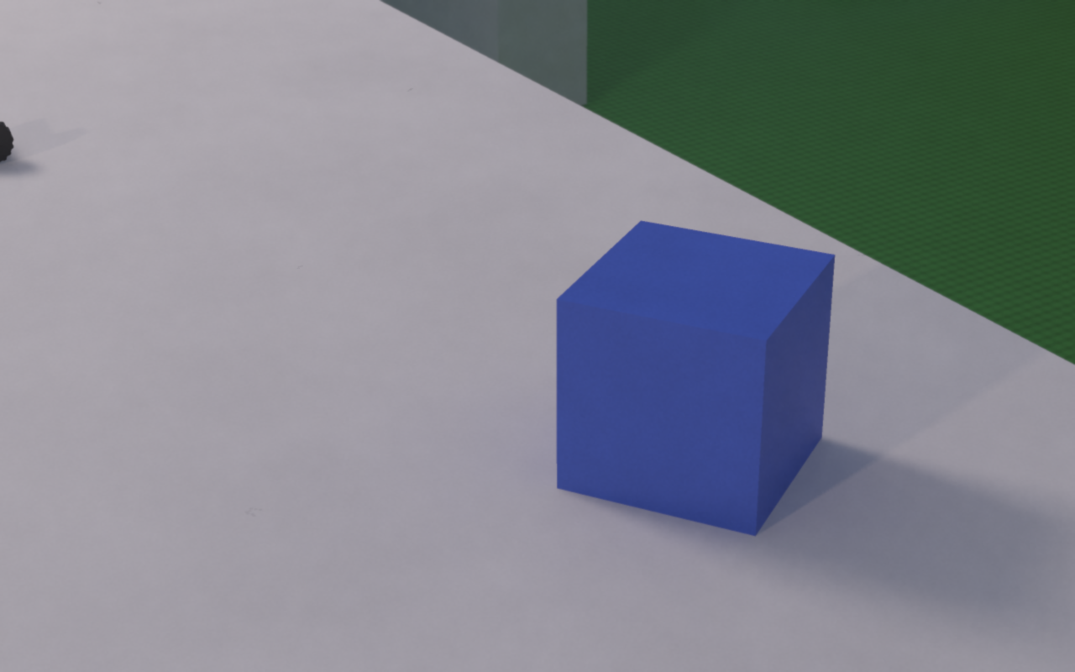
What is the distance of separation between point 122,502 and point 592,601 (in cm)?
10.6

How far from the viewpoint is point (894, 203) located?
247.6 cm

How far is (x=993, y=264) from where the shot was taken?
2299mm

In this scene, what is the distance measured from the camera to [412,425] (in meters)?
0.423

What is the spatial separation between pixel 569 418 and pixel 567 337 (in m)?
0.019

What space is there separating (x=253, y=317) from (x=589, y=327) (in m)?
0.129

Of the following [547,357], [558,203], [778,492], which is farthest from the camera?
[558,203]

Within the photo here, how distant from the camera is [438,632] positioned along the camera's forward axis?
0.351 metres

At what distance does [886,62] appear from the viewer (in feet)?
9.881

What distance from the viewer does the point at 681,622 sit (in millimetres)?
353

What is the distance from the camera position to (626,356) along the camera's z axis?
0.375m

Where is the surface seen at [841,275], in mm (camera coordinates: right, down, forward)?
(82, -16, 494)

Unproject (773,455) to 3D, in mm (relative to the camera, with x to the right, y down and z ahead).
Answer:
(49, 25, 381)

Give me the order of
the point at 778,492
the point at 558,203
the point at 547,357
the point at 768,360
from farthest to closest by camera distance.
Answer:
the point at 558,203 > the point at 547,357 > the point at 778,492 > the point at 768,360

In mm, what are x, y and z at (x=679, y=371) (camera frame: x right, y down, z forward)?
(29, 7, 371)

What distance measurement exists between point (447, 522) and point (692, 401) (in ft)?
0.190

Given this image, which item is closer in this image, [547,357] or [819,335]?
[819,335]

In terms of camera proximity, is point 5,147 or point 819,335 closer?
point 819,335

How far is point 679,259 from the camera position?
1.294ft

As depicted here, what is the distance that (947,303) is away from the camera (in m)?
0.478

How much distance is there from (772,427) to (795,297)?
2.7 centimetres
